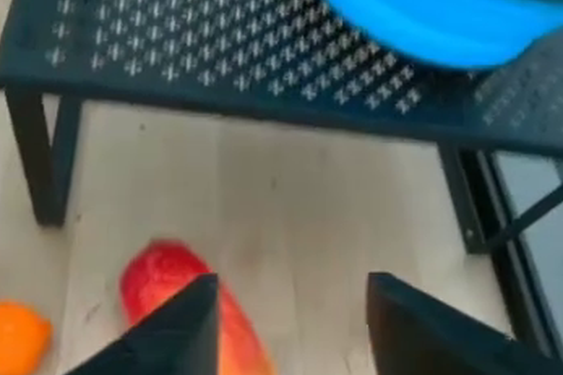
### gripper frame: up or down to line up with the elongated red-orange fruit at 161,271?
Down

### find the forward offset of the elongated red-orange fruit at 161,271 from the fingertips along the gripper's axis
Approx. 15.0cm

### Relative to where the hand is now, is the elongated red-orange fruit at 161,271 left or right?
Left

